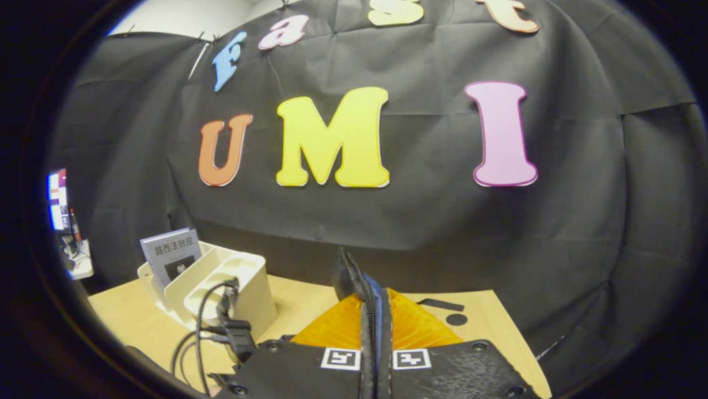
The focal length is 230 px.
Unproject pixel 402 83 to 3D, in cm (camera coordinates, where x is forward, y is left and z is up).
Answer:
(57.4, -13.1, 38.2)

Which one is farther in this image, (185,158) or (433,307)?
(185,158)

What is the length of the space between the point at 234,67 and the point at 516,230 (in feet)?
4.16

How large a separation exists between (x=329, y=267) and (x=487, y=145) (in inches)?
23.20

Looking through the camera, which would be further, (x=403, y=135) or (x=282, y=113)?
(x=282, y=113)

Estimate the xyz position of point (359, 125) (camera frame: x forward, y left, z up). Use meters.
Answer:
(0.619, -0.012, 0.237)

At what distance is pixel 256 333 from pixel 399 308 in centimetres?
46.1

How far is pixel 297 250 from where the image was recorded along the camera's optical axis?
0.69m

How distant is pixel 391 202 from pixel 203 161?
0.82 metres

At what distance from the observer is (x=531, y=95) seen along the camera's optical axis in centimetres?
41.8

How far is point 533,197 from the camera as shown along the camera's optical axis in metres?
0.46

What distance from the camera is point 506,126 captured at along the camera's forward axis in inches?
18.02

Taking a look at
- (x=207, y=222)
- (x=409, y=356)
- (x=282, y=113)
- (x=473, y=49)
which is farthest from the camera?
(x=207, y=222)

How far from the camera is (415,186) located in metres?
0.57

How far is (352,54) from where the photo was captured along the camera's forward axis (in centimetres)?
62.1

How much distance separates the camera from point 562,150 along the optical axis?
402 millimetres

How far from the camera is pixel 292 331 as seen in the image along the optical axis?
0.45 metres

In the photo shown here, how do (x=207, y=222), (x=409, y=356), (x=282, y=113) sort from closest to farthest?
(x=409, y=356), (x=282, y=113), (x=207, y=222)

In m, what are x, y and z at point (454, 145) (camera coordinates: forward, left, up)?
(0.526, -0.251, 0.159)

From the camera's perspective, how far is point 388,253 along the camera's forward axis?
1.981ft

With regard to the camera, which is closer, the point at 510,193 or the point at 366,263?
the point at 510,193

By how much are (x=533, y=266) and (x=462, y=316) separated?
258 mm

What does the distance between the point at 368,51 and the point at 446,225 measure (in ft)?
2.15
